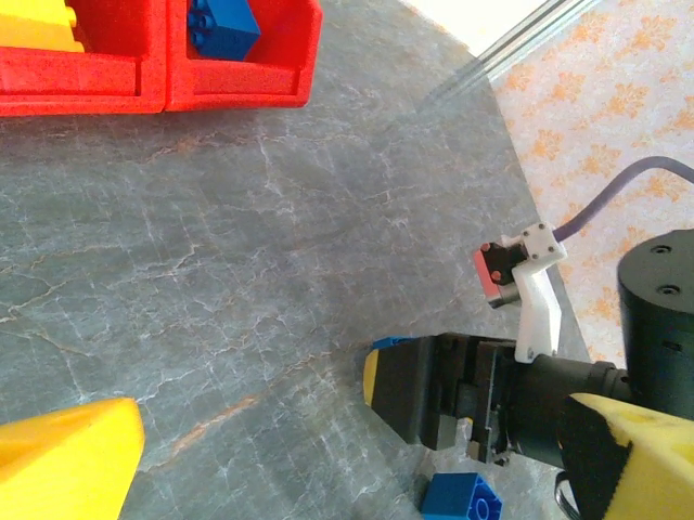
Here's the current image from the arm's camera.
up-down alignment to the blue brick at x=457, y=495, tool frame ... down 19.3 cm
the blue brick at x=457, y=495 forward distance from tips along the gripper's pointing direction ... 11.9 cm
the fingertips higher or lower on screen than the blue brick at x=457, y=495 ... higher
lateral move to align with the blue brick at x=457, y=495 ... right 7.4 cm
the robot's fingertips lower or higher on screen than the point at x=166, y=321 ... lower
